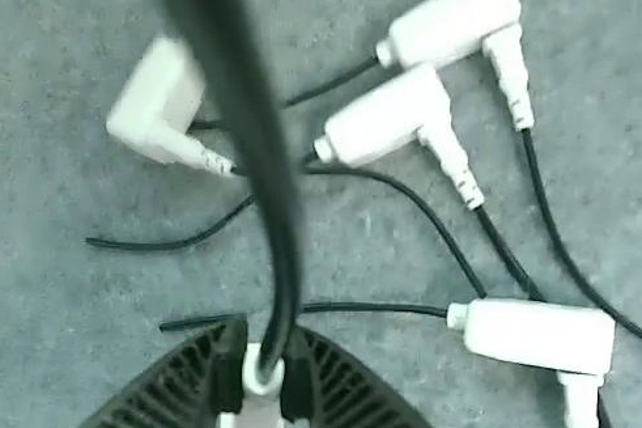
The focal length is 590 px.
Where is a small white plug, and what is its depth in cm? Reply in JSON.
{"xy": [502, 46], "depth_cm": 22.7}
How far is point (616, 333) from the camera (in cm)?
22.5
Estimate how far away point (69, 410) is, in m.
0.28
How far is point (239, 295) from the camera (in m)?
0.27
